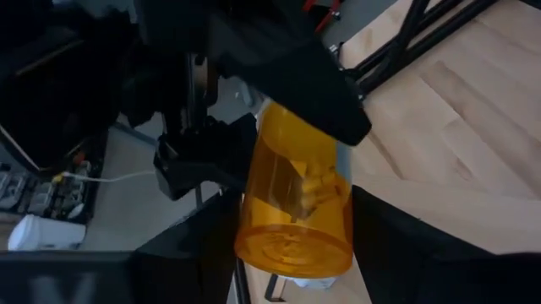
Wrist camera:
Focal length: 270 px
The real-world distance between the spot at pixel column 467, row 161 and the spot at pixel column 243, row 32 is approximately 18.7 in.
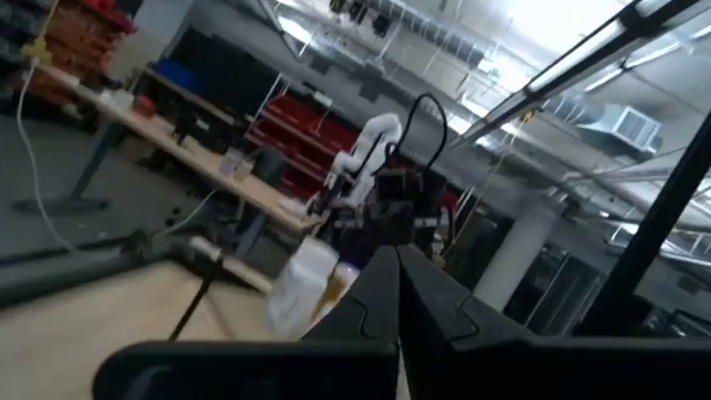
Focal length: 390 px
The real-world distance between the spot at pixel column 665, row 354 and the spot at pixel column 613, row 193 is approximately 219.2 in.
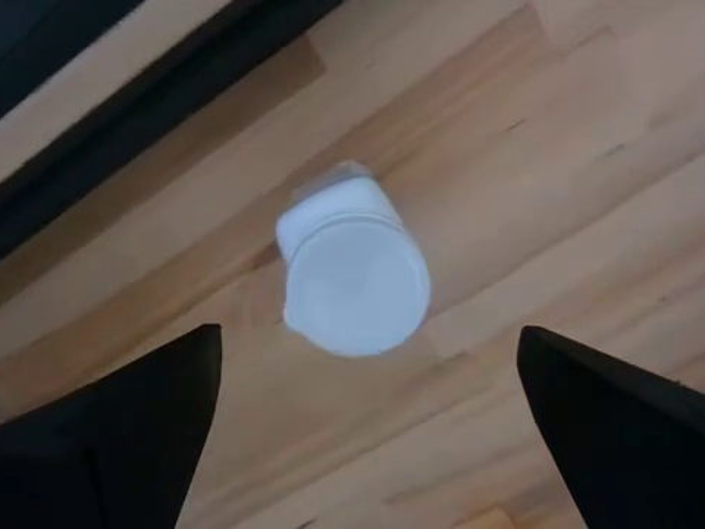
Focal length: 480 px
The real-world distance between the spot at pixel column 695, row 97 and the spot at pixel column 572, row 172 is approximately 2.2 in.
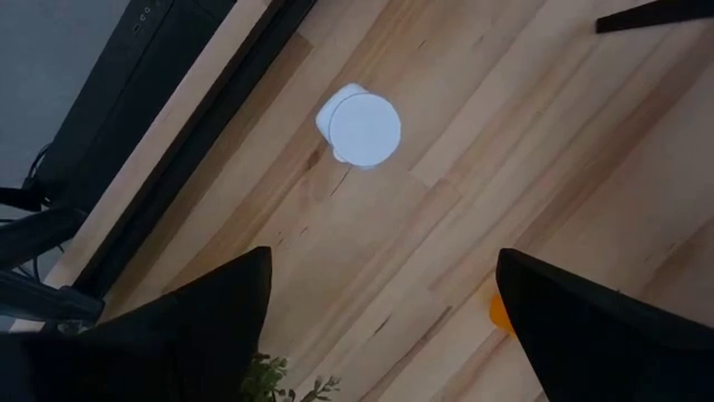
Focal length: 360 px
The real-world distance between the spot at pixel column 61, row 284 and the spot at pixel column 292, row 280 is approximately 6.6 in.
